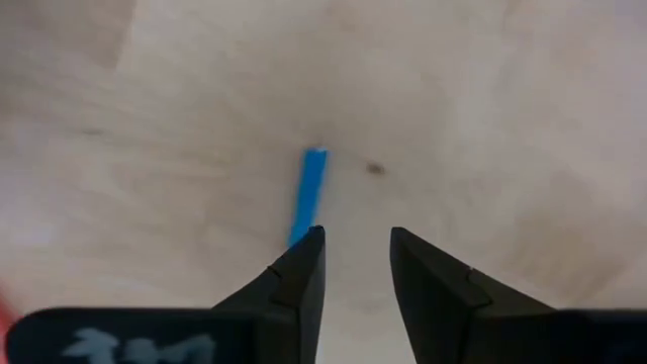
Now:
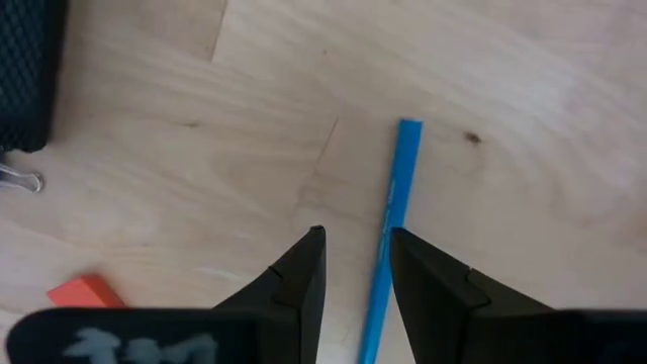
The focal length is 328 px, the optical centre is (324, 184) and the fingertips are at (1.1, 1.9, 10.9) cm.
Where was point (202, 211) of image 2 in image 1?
[102, 221]
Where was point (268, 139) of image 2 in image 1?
[174, 154]
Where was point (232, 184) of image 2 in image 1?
[135, 196]
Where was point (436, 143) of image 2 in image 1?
[340, 172]
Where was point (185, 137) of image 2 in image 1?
[85, 144]
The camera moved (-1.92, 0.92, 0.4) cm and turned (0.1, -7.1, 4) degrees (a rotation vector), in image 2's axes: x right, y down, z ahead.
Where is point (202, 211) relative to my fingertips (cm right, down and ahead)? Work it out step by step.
Same point in image 1: (102, 221)
Lens distortion: small
With the camera's turn undone = (102, 221) rotated by (-0.1, 7.1, -4) degrees = (160, 232)
Shift in x = 160 - 202 = -42 px
Pixels from centre = 160 - 324 = -164 px
Depth = (focal length × move right - pixels from centre × move ahead) / shift = (328 × (-1.92) - (-164) × 0.4) / (-42) = (-629.76 - (-65.6)) / (-42) = -564.16 / (-42) = 13.4 cm
Right of the camera = (x - centre x) × depth / focal length = (202 - 324) × 13.4 / 328 = -5.0 cm
Down from the camera = (y - centre y) × depth / focal length = (211 - 184) × 13.4 / 328 = 1.1 cm
From the fingertips = (right, down, depth) - fingertips = (-5.0, 1.1, 13.4) - (1.1, 1.9, 10.9) = (-6.1, -0.8, 2.5) cm
If I closed now, would that point be between the fingertips? no
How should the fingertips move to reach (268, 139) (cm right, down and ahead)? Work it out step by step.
Same point in image 1: (174, 154)
Lens distortion: small
With the camera's turn undone = (174, 154) rotated by (-0.1, 7.1, -4) degrees = (219, 165)
Shift in x = 219 - 268 = -49 px
Pixels from centre = 219 - 324 = -105 px
Depth = (focal length × move right - pixels from centre × move ahead) / shift = (328 × (-1.92) - (-105) × 0.4) / (-49) = (-629.76 - (-42)) / (-49) = -587.76 / (-49) = 12.0 cm
Right of the camera = (x - centre x) × depth / focal length = (268 - 324) × 12.0 / 328 = -2.0 cm
Down from the camera = (y - centre y) × depth / focal length = (139 - 184) × 12.0 / 328 = -1.6 cm
From the fingertips = (right, down, depth) - fingertips = (-2.0, -1.6, 12.0) - (1.1, 1.9, 10.9) = (-3.1, -3.5, 1.1) cm
If I closed now, would that point be between the fingertips? no
